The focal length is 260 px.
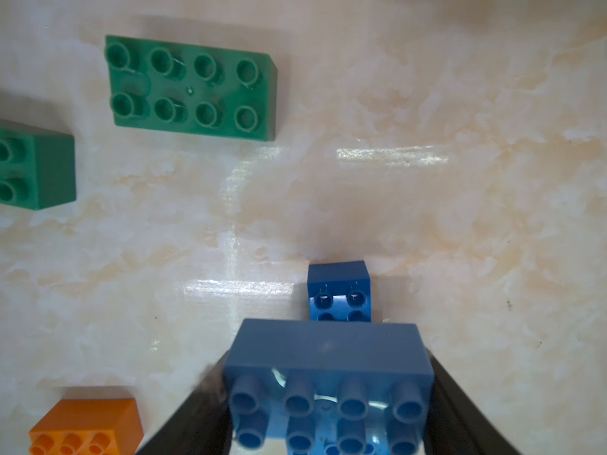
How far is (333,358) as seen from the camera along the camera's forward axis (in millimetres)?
72

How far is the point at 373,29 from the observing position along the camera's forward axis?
0.114 m

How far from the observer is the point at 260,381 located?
0.072 m

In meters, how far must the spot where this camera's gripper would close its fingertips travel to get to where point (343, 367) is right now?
0.029

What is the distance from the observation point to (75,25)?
121mm

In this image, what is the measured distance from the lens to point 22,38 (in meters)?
0.124

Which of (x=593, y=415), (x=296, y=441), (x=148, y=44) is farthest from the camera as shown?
(x=593, y=415)

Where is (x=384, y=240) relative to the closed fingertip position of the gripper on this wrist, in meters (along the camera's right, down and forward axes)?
(0.038, -0.041, 0.044)

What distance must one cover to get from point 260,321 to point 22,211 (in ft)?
0.499

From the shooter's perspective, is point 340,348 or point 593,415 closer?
point 340,348

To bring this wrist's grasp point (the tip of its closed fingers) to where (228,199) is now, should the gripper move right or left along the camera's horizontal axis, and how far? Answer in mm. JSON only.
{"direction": "left", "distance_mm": 47}

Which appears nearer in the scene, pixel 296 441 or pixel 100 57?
pixel 296 441

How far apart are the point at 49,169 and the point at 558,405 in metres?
0.327

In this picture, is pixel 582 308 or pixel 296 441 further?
pixel 582 308

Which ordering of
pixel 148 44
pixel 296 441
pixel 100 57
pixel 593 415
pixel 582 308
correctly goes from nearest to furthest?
pixel 296 441, pixel 148 44, pixel 100 57, pixel 582 308, pixel 593 415

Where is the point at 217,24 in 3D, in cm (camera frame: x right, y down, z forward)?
(-3.9, -8.7, 11.8)

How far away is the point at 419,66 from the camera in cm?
11.6

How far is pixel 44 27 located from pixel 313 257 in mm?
160

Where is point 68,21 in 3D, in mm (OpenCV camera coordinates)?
(-105, -87, 121)

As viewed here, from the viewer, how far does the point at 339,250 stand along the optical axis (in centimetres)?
14.4

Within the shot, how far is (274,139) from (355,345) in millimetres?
97

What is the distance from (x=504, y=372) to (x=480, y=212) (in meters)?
0.107

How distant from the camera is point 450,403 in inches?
2.34

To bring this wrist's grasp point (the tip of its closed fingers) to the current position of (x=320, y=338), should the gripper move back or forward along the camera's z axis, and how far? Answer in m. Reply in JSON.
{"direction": "back", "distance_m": 0.017}

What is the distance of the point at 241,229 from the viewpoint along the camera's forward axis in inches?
5.64

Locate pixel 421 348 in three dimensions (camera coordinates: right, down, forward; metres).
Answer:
(0.036, 0.034, 0.074)

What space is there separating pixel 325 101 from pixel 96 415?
0.219 metres
